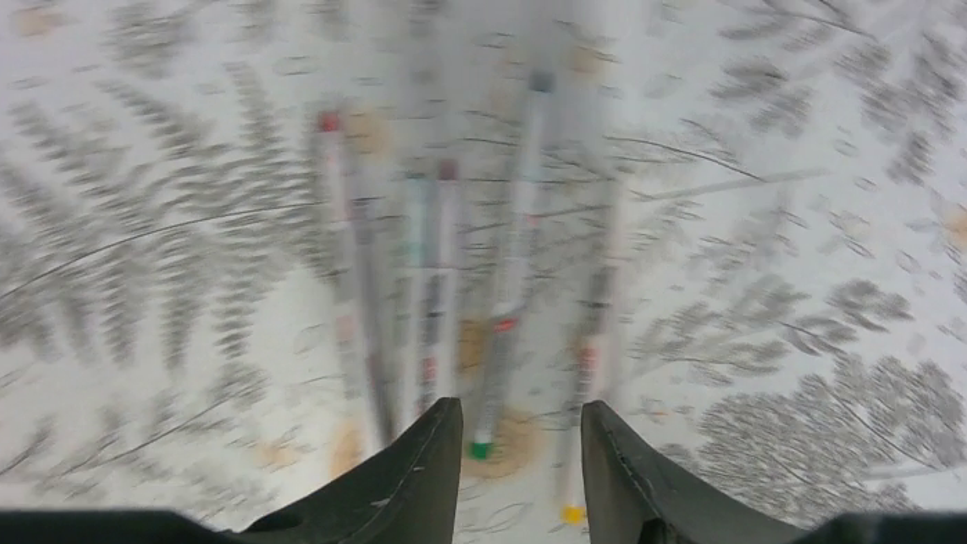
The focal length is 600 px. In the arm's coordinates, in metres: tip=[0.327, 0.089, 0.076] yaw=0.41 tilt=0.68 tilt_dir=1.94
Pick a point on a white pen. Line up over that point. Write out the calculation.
White pen: pixel (512, 289)
Going straight down, the gripper lands at: (517, 353)
Gap right in the image: about -0.002 m
Gap up in the image: about 0.024 m
Image right, in the arm's axes = (cos(yaw), sin(yaw)) = (cos(0.41), sin(0.41)) = (0.917, 0.399)
Image up, in the arm's axes = (-sin(yaw), cos(yaw)) = (-0.399, 0.917)
Move = gap right * image right + gap up * image up = -0.002 * (0.917, 0.399) + 0.024 * (-0.399, 0.917) = (-0.011, 0.021) m
New position = tip + move = (0.327, 0.089) + (-0.011, 0.021) = (0.316, 0.110) m
Length of the move = sqrt((-0.011)^2 + 0.021^2) = 0.024 m
Lined up already (within 0.02 m)? 0.024 >= 0.02, so no
